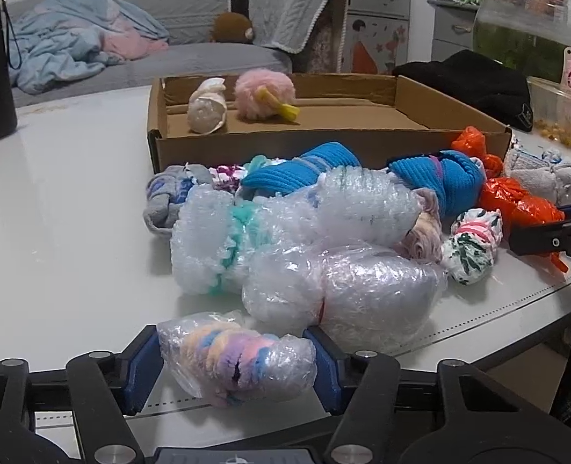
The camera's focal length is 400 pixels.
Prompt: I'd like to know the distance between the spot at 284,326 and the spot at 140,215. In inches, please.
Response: 6.3 inches

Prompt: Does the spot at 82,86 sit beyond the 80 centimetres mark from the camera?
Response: Yes

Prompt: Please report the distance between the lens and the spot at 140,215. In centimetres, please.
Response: 27.0 centimetres

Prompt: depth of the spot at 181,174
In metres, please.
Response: 0.239 metres

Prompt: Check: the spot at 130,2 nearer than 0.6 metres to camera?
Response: No

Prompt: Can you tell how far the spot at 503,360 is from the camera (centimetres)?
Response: 18.0 centimetres

